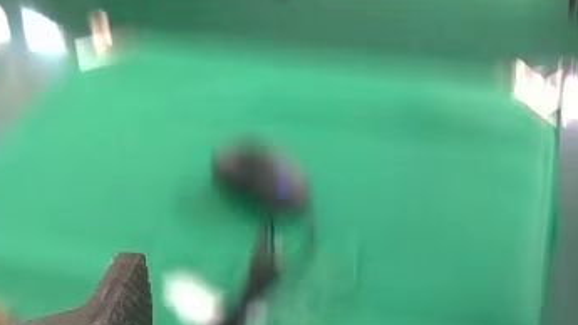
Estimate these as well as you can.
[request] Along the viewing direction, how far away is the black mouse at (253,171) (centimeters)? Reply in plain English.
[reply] The black mouse at (253,171) sits 65 centimeters from the camera.
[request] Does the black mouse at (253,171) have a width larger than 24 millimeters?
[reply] yes
